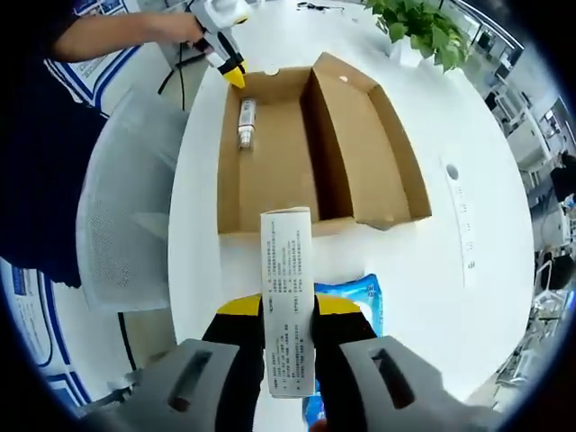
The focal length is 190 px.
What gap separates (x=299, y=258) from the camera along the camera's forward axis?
0.095 m

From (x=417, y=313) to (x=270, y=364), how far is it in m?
0.296

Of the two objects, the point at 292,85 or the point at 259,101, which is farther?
the point at 259,101

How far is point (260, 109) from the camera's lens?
1.142 feet

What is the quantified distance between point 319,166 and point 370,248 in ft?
0.506

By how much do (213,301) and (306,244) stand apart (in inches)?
9.61

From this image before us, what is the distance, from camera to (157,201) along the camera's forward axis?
1.032 feet

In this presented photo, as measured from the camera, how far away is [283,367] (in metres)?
0.079

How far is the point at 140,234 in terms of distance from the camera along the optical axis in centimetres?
26.1

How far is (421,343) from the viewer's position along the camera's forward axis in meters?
0.219

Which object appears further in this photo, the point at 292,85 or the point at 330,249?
the point at 292,85

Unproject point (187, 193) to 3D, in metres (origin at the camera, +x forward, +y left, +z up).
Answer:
(0.313, 0.185, 0.036)

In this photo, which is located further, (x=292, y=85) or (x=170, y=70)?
(x=170, y=70)

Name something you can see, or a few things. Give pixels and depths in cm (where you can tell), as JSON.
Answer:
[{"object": "mesh chair", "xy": [121, 207]}, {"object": "open cardboard shoe box", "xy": [270, 153], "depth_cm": 32.0}, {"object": "blue packet", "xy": [367, 293], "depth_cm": 22.4}, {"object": "long printed carton", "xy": [288, 298], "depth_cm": 9.0}]

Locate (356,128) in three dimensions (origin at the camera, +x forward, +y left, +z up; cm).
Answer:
(26.3, -10.7, 13.2)

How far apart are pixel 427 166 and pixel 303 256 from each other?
370 millimetres

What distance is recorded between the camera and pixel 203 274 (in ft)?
0.899

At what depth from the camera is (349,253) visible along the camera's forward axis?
0.273 m
